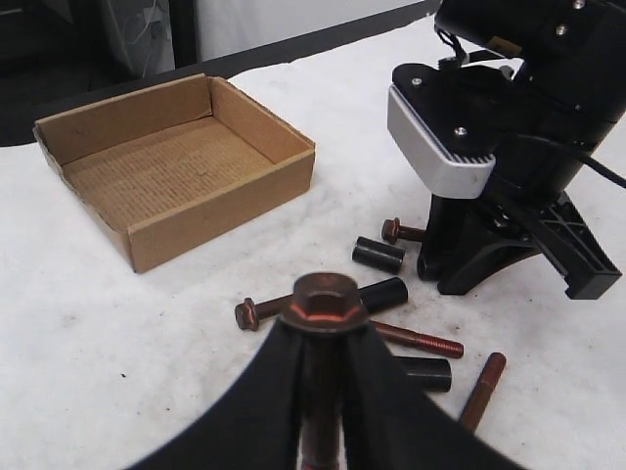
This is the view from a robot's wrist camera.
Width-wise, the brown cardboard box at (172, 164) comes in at 6.4 in.
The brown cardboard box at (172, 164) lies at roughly 16.0 in from the camera.
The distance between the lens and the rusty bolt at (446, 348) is 11.2 in.
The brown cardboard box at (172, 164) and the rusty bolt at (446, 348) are 10.3 in apart.
